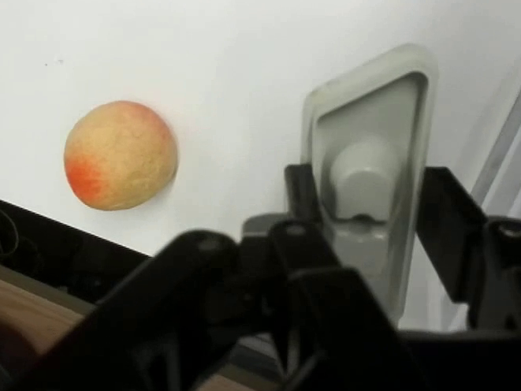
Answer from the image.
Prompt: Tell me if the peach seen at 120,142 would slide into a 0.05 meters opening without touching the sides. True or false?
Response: false

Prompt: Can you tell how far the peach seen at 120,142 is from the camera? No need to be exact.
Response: approximately 37 centimeters

